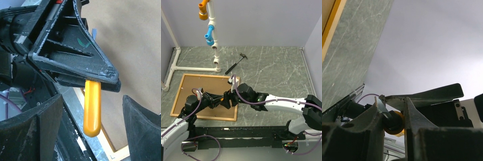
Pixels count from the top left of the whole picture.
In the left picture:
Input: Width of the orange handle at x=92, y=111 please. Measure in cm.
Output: Around 1.5 centimeters
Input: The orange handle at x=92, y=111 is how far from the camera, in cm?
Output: Around 12.5 centimeters
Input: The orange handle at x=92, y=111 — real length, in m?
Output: Around 0.051 meters
